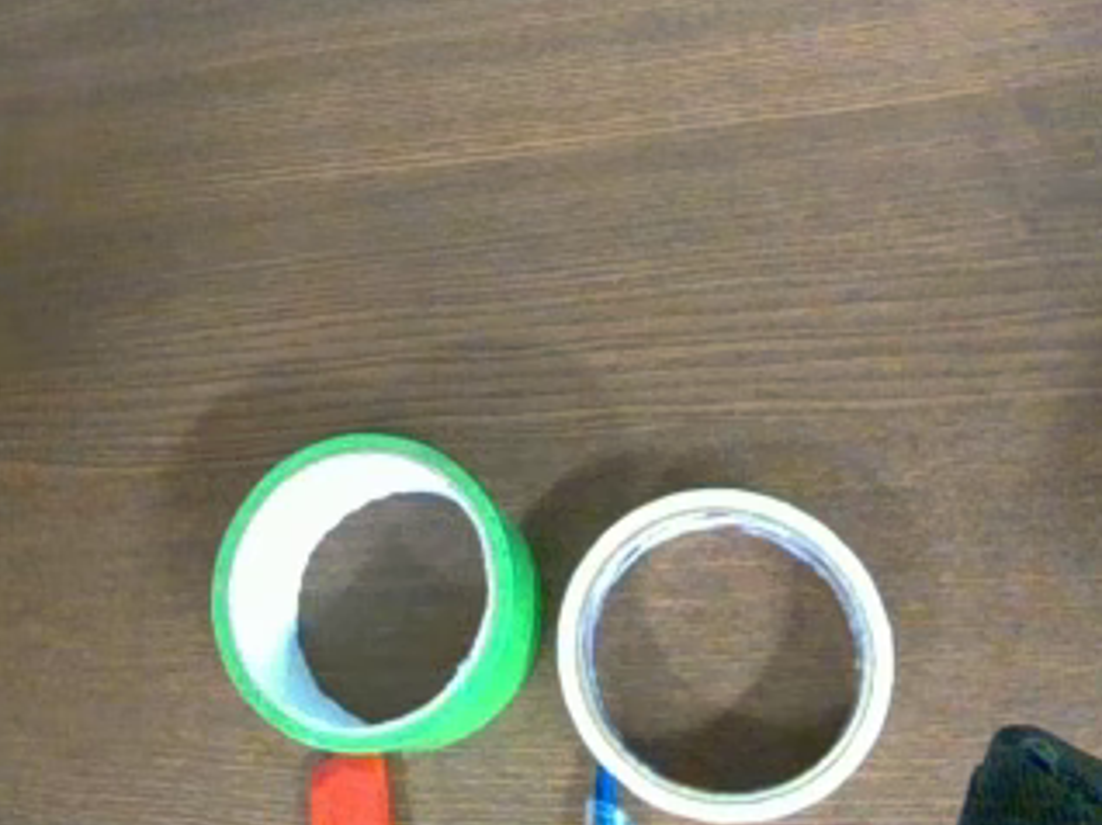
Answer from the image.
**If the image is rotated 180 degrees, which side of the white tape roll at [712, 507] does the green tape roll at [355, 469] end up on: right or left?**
right

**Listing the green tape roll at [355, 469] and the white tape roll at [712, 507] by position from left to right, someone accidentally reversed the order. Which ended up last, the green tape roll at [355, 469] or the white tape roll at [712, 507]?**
the green tape roll

